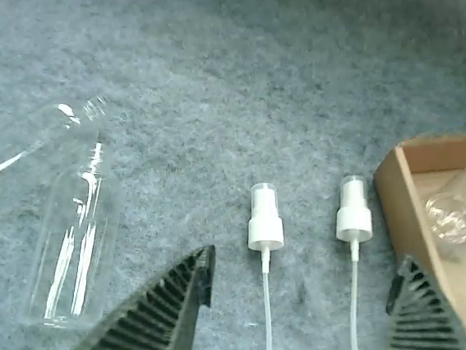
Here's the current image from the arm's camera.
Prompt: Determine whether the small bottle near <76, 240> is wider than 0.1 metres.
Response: no

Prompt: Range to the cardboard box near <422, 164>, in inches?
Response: 10.5 inches from the camera.

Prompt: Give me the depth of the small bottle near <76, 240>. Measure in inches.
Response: That's 9.3 inches.

